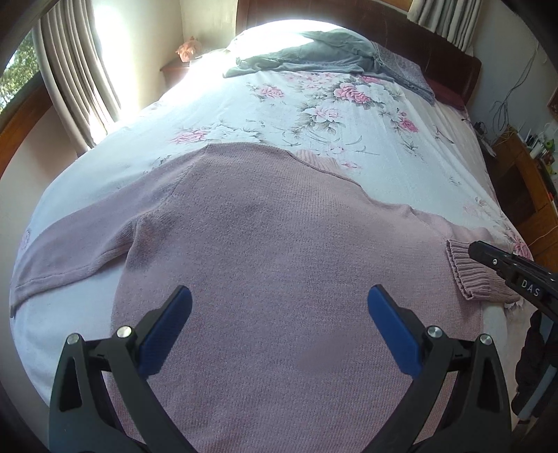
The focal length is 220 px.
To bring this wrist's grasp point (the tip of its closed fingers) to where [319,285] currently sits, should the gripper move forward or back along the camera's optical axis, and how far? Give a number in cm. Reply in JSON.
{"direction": "forward", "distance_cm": 6.4}

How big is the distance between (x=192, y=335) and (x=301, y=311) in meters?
0.106

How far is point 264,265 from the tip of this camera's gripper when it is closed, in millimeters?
77

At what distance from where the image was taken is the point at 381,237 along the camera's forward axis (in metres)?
0.229

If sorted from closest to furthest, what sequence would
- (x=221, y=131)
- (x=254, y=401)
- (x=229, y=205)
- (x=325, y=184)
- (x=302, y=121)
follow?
(x=254, y=401)
(x=229, y=205)
(x=325, y=184)
(x=221, y=131)
(x=302, y=121)

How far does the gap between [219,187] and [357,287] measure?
18.8cm

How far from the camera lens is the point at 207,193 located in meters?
0.240

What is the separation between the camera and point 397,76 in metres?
0.767

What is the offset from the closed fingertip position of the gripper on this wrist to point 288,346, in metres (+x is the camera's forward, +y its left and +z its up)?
(0.039, -0.007, -0.070)

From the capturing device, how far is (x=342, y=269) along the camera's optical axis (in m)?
0.201

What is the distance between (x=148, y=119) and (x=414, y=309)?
29.95 inches

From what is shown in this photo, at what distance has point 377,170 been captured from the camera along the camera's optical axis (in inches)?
17.82

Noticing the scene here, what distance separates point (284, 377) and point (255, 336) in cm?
4.7

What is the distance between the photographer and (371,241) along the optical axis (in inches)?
8.74

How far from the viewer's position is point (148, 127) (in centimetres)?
47.2

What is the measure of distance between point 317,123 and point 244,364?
0.624 m

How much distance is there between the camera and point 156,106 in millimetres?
560

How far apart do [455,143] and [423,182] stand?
1.801ft

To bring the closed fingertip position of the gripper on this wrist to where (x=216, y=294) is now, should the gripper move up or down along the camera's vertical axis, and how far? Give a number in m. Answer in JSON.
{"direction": "down", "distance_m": 0.028}

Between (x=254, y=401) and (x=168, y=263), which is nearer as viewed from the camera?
(x=254, y=401)

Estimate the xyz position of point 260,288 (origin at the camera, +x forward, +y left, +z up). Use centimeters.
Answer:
(19.6, 1.9, -5.6)

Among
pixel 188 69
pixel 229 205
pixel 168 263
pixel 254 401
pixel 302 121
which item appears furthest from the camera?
pixel 188 69

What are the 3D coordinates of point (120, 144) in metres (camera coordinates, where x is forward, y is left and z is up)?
(0.403, 0.409, 0.216)

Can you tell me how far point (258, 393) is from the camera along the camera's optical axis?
0.490 ft

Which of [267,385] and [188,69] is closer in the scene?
[267,385]

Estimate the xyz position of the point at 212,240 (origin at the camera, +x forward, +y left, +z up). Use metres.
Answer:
(0.216, 0.071, -0.012)

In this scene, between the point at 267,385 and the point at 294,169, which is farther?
the point at 294,169
